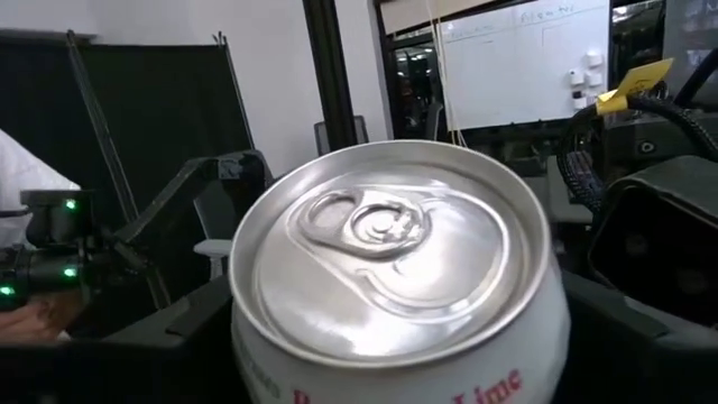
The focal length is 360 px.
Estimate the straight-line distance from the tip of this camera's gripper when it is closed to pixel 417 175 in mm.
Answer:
34

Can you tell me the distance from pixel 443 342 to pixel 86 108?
7.478 feet

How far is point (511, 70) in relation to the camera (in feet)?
8.858

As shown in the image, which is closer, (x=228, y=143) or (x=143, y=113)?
(x=143, y=113)

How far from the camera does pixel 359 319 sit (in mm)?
63

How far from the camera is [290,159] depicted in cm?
287.4

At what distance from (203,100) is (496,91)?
208.9cm

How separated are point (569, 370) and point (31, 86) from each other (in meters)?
2.275

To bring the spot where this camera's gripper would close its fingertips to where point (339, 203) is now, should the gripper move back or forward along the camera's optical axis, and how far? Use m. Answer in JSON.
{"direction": "back", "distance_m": 0.027}

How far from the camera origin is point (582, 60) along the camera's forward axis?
2.517m

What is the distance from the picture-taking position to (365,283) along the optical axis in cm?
6.8

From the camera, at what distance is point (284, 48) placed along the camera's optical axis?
8.980ft

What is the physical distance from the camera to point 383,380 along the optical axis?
56 mm

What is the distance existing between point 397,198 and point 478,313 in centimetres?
2.9

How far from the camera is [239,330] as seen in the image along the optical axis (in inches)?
2.67

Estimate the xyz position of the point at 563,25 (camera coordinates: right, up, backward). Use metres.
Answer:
(1.381, 1.233, -2.513)

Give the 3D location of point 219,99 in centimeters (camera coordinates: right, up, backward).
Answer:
(-93.5, 65.2, -230.1)

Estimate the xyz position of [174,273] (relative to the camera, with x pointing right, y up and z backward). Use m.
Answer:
(-1.055, -0.394, -1.984)

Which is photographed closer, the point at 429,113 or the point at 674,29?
the point at 674,29

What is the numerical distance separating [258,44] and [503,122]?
192.2 cm

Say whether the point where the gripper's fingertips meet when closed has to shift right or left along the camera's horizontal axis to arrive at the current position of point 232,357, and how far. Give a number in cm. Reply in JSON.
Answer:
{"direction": "left", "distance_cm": 3.8}

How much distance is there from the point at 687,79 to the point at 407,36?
263.5cm

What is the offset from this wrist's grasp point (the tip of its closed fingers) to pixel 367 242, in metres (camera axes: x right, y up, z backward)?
(-0.010, 0.010, 0.036)

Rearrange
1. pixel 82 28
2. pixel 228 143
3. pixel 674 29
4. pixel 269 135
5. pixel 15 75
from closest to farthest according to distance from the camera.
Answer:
pixel 674 29 < pixel 15 75 < pixel 82 28 < pixel 228 143 < pixel 269 135

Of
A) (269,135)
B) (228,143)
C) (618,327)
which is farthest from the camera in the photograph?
(269,135)

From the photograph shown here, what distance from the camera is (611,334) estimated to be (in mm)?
65

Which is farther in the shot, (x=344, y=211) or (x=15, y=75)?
(x=15, y=75)
